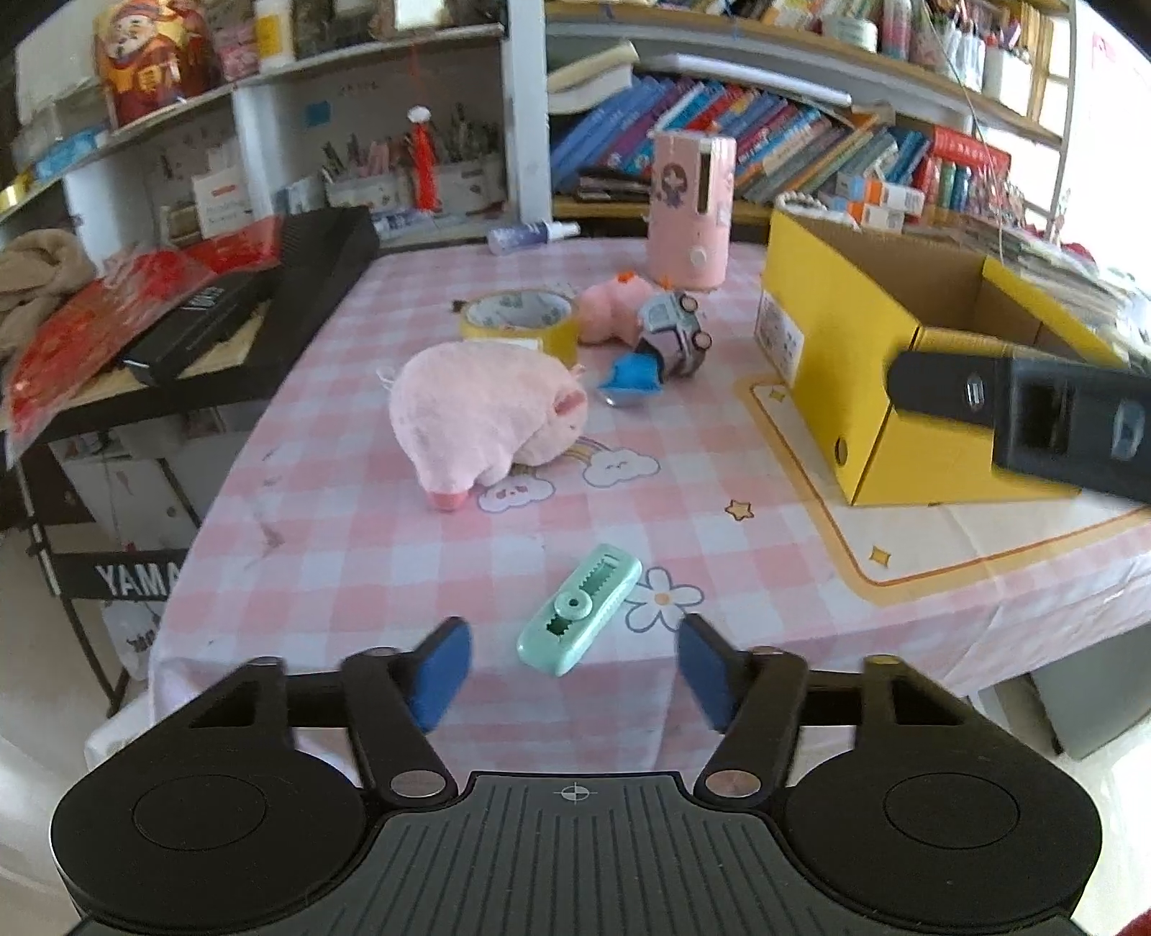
Prompt: Which side of the frame should the arm head for if it wants to avoid the yellow box at pixel (850,360): right or left?
Response: left

Prompt: To shift a zoomed-in viewing window from the pink cylinder at pixel (690,209) over to the pink plush pig, would the window move left or right?
Response: left

Prompt: Suppose a toss meant for the pink cylinder at pixel (690,209) hit the pink plush pig instead. Did it go wide to the right or left of the target, as seen by the camera?
Response: left

Prompt: After mirroring the image left-to-right, which would appear higher, the pink cylinder at pixel (690,209) or the mint green cutter?
Response: the pink cylinder

Prompt: To drag the yellow box at pixel (850,360) toward the middle of the image, which side of it do you hold, right or left?
Response: left

Prompt: If the robot grabbed at the view's centre and missed the black keyboard at pixel (192,327), which way should the next attempt move, right or left?
Response: left

